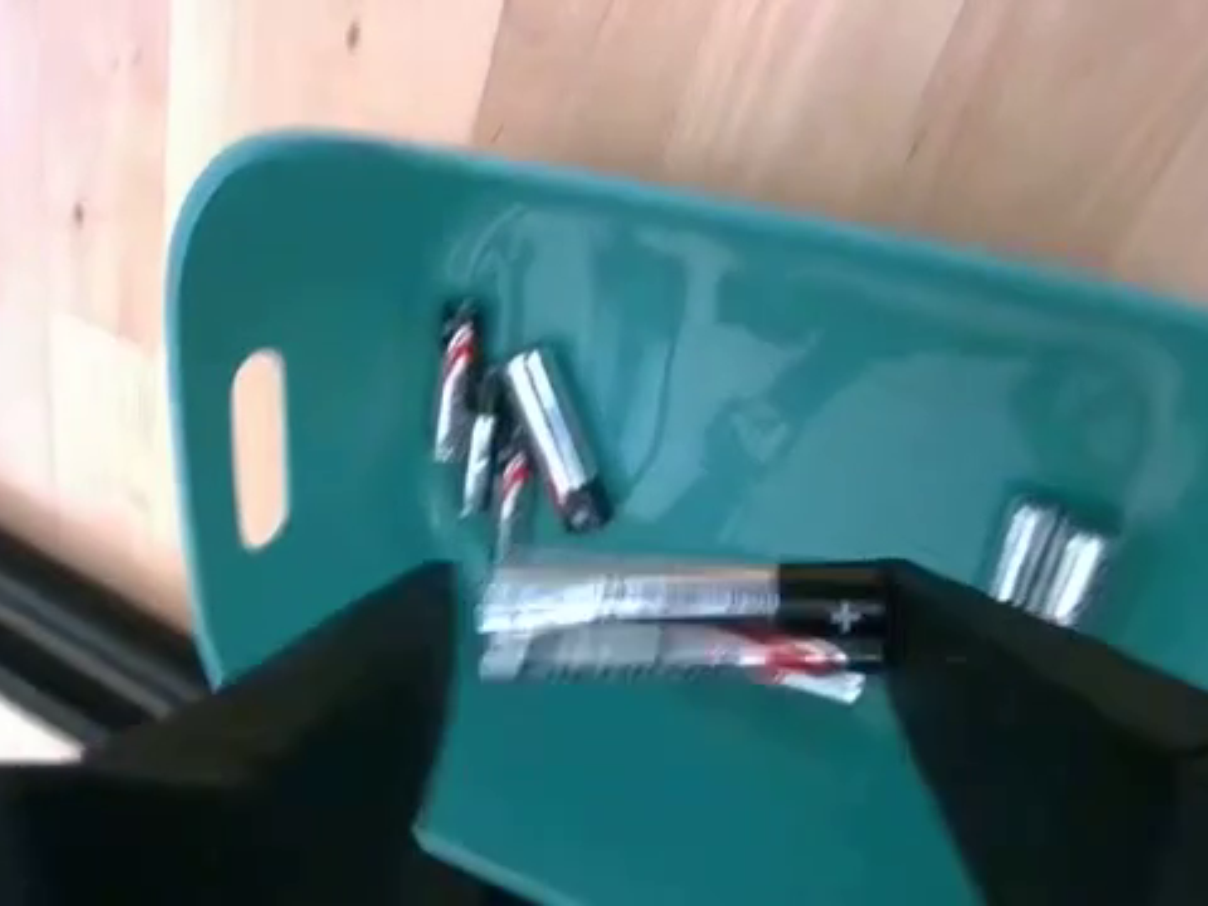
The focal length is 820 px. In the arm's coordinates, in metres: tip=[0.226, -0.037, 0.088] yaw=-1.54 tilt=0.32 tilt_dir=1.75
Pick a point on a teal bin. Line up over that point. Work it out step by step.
Teal bin: pixel (844, 378)
Where the gripper would land: (666, 604)
Offset right in the image ≈ 0.018 m
Offset up in the image ≈ 0.004 m
Image right, in the arm's axes = (cos(yaw), sin(yaw)) = (cos(-1.54), sin(-1.54)) = (0.031, -1.000)
Image up, in the arm's axes = (-sin(yaw), cos(yaw)) = (1.000, 0.031)
Move = offset right * image right + offset up * image up = 0.018 * (0.031, -1.000) + 0.004 * (1.000, 0.031) = (0.005, -0.018) m
Target = tip + move = (0.226, -0.037) + (0.005, -0.018) = (0.231, -0.055) m
Distance to move = sqrt(0.005^2 + (-0.018)^2) = 0.019 m
Lined up already (within 0.02 m)? 0.019 < 0.02, so yes
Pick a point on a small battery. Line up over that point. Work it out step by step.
Small battery: pixel (537, 391)
Where the gripper would land: (666, 604)
Offset right in the image ≈ -0.056 m
Offset up in the image ≈ -0.004 m
Image right, in the arm's axes = (cos(yaw), sin(yaw)) = (cos(-1.54), sin(-1.54)) = (0.031, -1.000)
Image up, in the arm's axes = (-sin(yaw), cos(yaw)) = (1.000, 0.031)
Move = offset right * image right + offset up * image up = -0.056 * (0.031, -1.000) + (-0.004) * (1.000, 0.031) = (-0.006, 0.056) m
Target = tip + move = (0.226, -0.037) + (-0.006, 0.056) = (0.220, 0.019) m
Distance to move = sqrt((-0.006)^2 + 0.056^2) = 0.056 m
Lined up already (within 0.02 m)? 0.056 >= 0.02, so no
